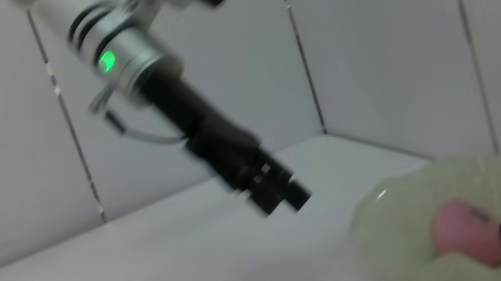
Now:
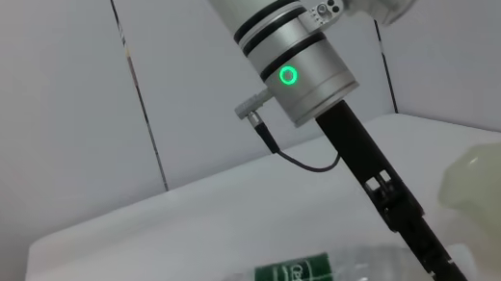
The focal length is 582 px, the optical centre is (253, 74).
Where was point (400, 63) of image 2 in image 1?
[326, 86]
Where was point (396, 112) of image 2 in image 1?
[324, 133]
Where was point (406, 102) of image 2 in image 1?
[333, 122]
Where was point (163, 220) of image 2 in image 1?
[99, 257]
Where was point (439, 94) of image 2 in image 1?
[361, 117]
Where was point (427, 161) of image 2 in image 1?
[348, 186]
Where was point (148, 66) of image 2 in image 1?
[81, 102]
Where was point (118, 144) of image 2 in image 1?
[52, 181]
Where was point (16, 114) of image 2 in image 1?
out of view
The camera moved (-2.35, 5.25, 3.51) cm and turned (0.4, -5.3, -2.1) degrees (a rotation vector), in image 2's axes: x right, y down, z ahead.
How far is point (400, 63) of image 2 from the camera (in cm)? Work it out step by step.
Same point in image 1: (326, 86)
Lens distortion: small
With the camera's turn undone = (326, 86) rotated by (-0.4, 5.3, 2.1) degrees = (381, 94)
Shift in y = 94 - 63 = 31 px
Pixels from centre = 94 - 74 = 20 px
Depth = (focal length * move down - pixels from centre * move ahead) / shift = (582 * 5.25 - 20 * 3.51) / 31 = (3055.5 - 70.2) / 31 = 2985.3 / 31 = 96.3 cm
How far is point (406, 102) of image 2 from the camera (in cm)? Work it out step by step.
Same point in image 1: (333, 122)
Lens distortion: small
With the camera's turn undone = (333, 122) rotated by (-0.4, 5.3, 2.1) degrees = (387, 131)
Shift in y = 131 - 102 = 29 px
Pixels from centre = 131 - 74 = 57 px
Depth = (focal length * move down - pixels from centre * move ahead) / shift = (582 * 5.25 - 57 * 3.51) / 29 = (3055.5 - 200.07) / 29 = 2855.43 / 29 = 98.5 cm
